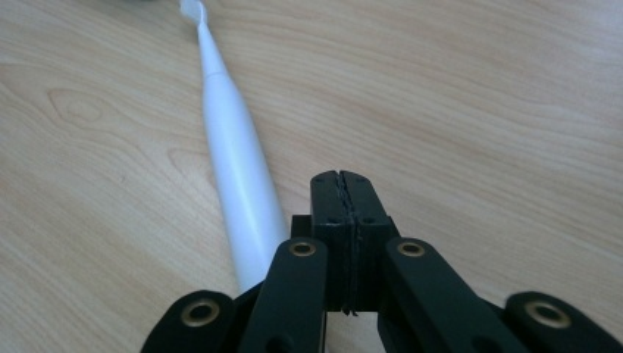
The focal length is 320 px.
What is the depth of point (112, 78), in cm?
20.1
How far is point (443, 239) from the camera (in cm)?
14.4
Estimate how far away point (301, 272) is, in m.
0.065
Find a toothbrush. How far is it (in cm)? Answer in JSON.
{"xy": [240, 169], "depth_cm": 14.3}
